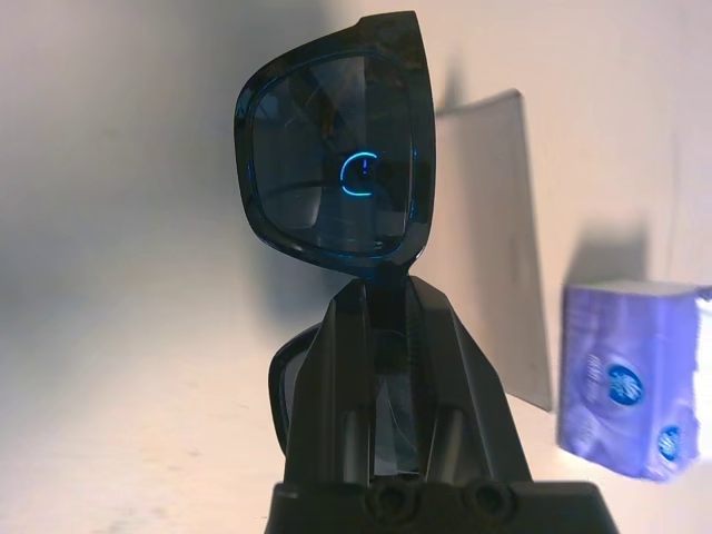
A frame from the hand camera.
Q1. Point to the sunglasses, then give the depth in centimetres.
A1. (333, 157), 11.8 centimetres

